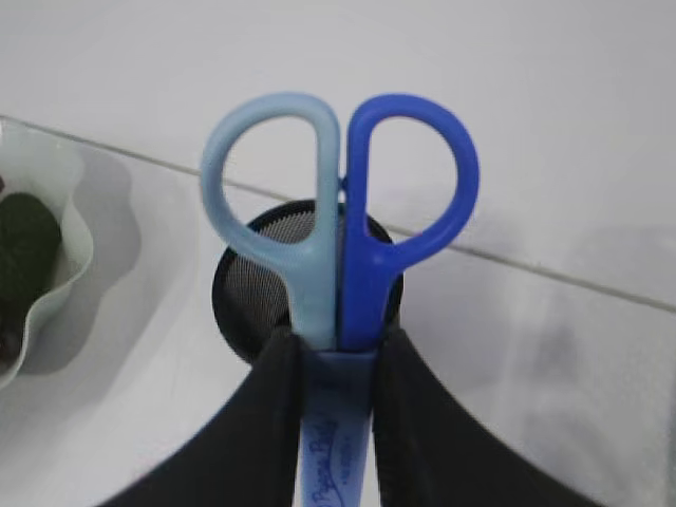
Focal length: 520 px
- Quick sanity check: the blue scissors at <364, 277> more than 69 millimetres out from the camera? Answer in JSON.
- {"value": true}
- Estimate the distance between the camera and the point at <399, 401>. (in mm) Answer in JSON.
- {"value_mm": 86}
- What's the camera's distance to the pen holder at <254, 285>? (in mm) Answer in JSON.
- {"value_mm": 232}
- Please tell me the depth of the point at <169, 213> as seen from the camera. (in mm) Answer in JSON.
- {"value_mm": 381}
